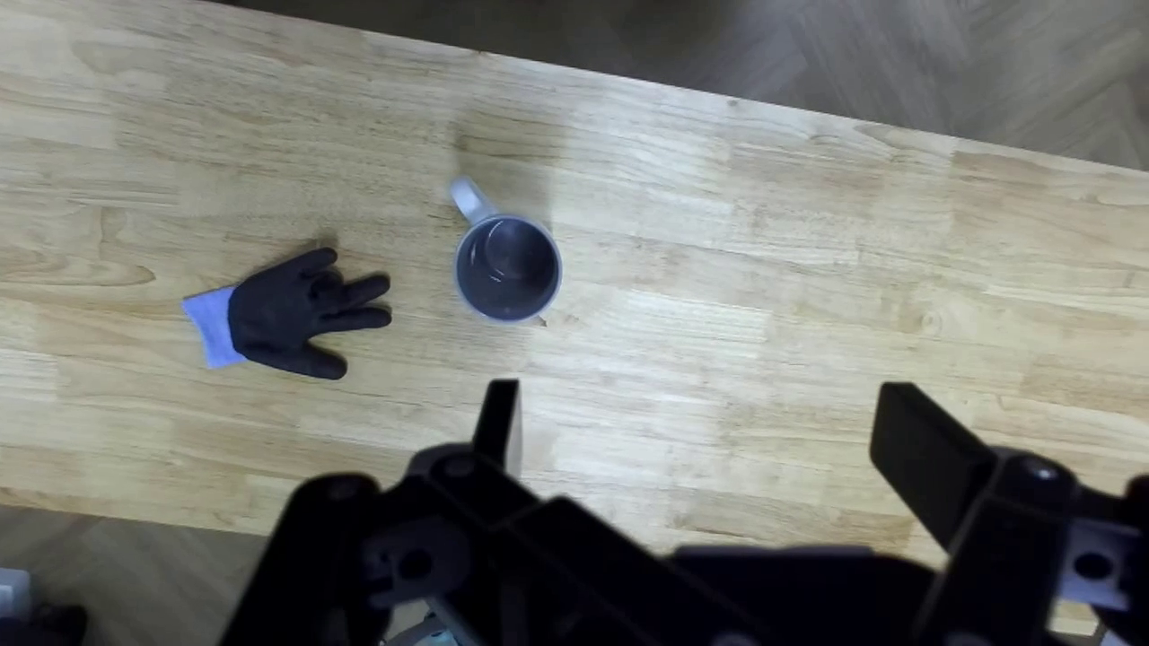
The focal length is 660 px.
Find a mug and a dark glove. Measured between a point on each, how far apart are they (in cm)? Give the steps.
Mug: pixel (507, 266), depth: about 61.2 cm
Dark glove: pixel (287, 314), depth: about 61.5 cm
Difference in the image plane: about 21.1 cm
Depth difference = 61.5 - 61.2 = 0.3 cm
Total distance = sqrt(difference in the image plane^2 + depth difference^2) = sqrt(21.1^2 + 0.3^2) = 21.1 cm
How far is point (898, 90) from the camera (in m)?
1.26
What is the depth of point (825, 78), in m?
1.25
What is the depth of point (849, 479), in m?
0.71
